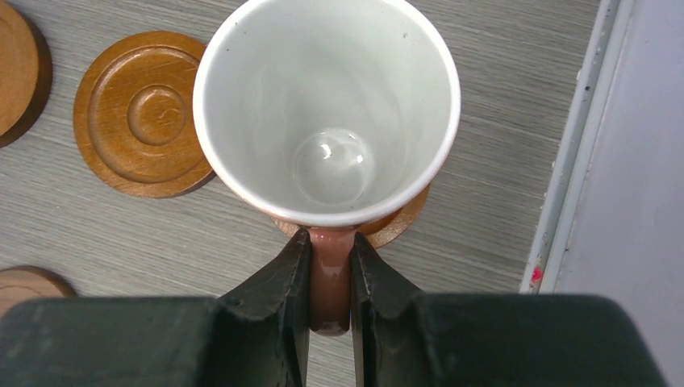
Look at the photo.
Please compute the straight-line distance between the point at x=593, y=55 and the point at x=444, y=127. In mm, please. 191 mm
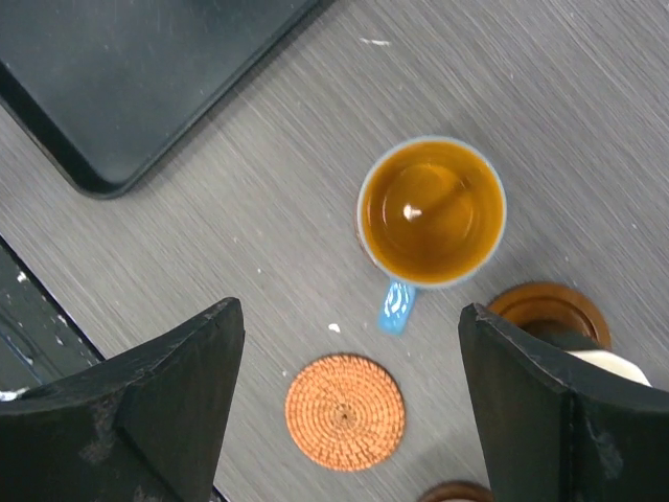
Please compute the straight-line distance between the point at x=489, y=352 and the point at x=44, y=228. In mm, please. 449 mm
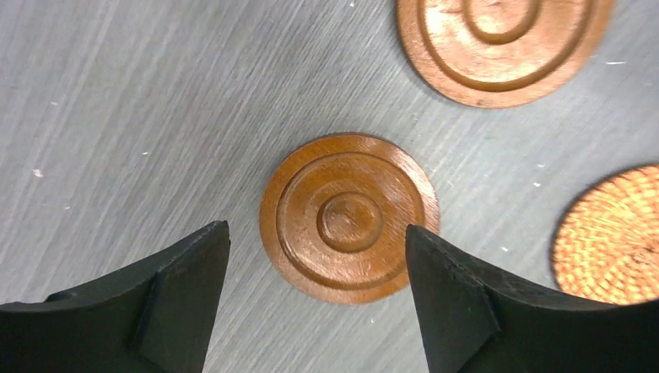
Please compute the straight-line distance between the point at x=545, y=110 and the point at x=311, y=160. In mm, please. 139 mm
